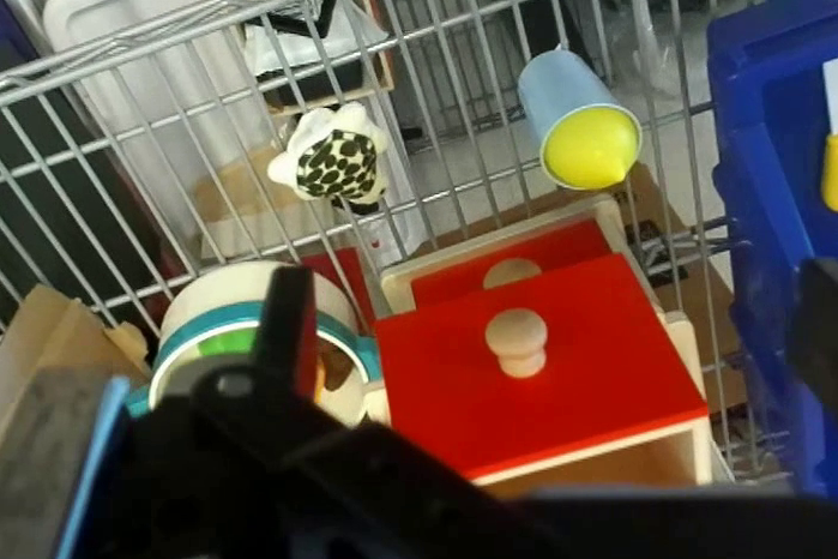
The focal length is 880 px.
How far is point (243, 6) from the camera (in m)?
0.436
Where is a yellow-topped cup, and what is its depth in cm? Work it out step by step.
Pixel: (584, 125)
Endpoints: (535, 133), (620, 105)
Apparent size = sqrt((620 - 535)^2 + (133 - 105)^2) = 89 px
Physical size ≈ 4.1 cm
Depth = focal length * physical size / apparent size = 880 * 4.1 / 89 = 40.5 cm
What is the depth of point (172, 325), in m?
0.495
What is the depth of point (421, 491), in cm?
8.8
